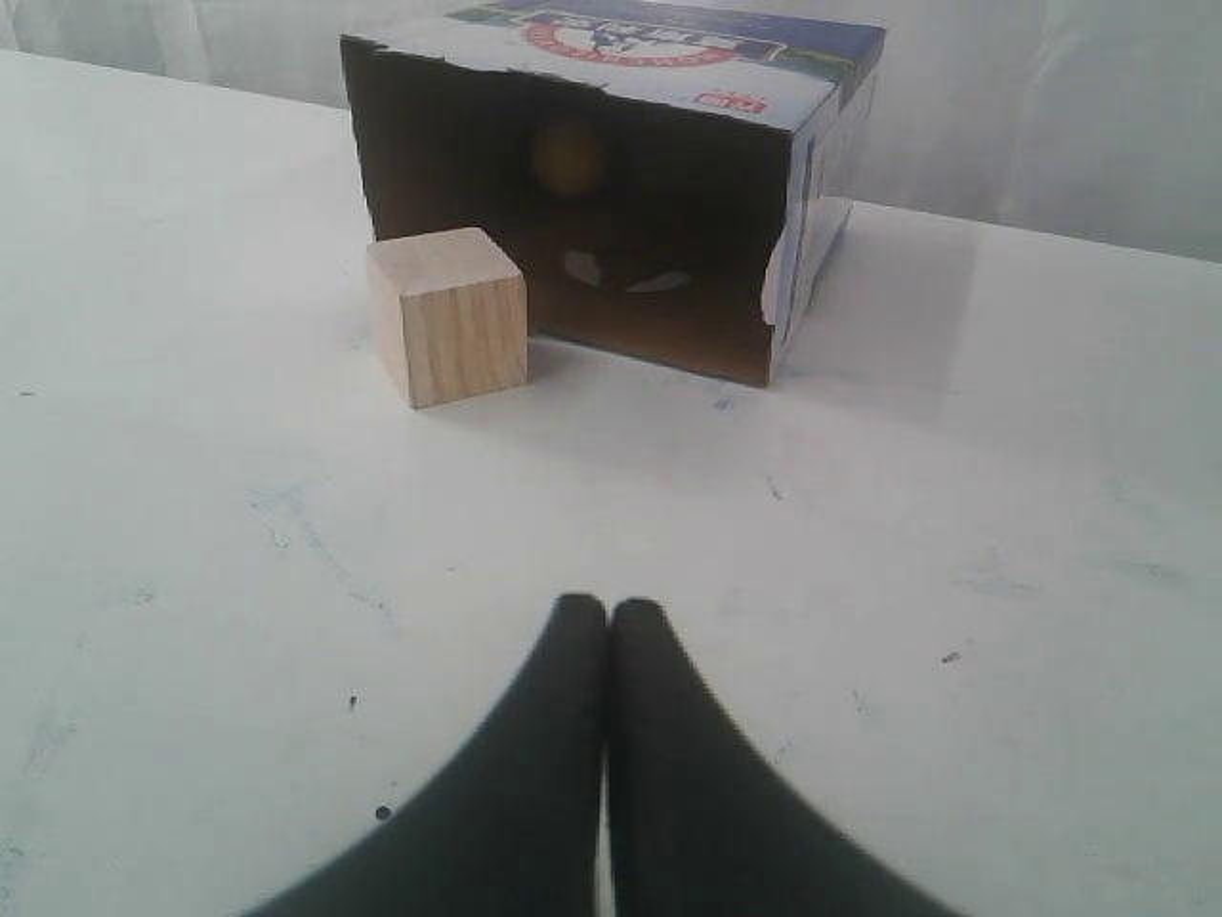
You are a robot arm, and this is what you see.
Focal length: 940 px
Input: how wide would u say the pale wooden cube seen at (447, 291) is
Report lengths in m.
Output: around 0.074 meters
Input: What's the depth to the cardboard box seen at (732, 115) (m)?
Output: around 0.412 meters
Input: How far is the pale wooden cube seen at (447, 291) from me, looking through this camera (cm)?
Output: around 42.3 centimeters
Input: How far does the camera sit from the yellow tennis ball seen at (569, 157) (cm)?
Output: around 45.3 centimeters
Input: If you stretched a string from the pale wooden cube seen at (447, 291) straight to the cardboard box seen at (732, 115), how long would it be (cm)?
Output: around 14.7 centimeters
